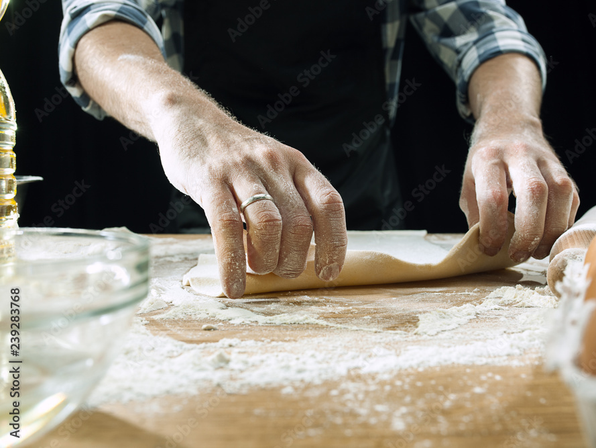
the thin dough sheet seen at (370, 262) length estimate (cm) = 33.7
